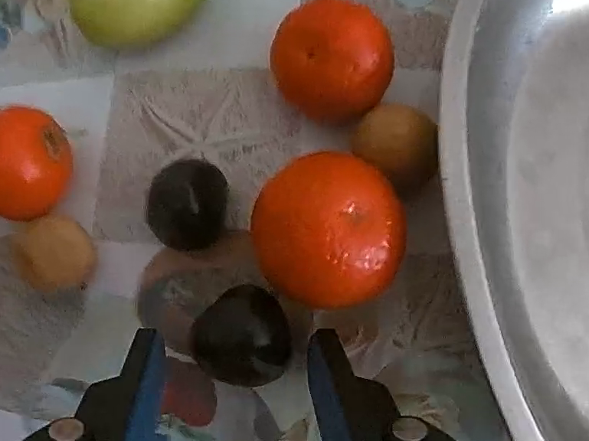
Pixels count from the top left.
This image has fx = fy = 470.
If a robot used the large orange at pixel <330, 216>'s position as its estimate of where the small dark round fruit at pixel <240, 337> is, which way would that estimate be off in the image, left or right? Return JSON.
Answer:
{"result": "right"}
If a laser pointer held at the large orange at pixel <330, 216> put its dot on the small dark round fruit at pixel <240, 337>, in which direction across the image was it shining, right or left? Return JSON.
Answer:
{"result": "left"}
